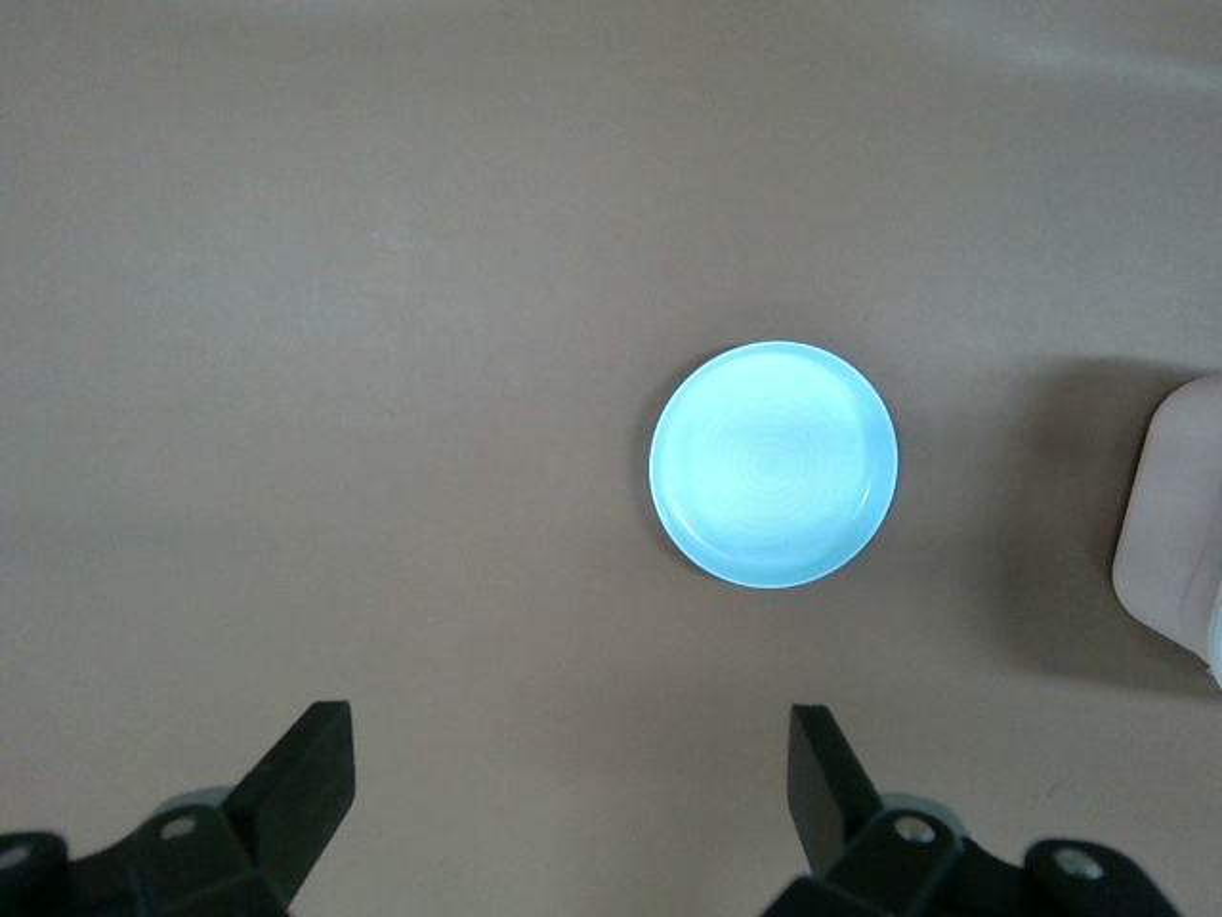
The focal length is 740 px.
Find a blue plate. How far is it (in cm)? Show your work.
Position in the image: (774, 457)
Opposite edges: (650, 465), (896, 465)
Span in pixels = 896 − 650 = 246 px
True span ≈ 18.4 cm
Depth = focal length × true span ÷ span in pixels = 740 × 18.4 ÷ 246 = 55.3 cm
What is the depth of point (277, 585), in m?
0.576
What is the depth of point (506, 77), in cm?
52.6
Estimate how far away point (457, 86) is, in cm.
52.7
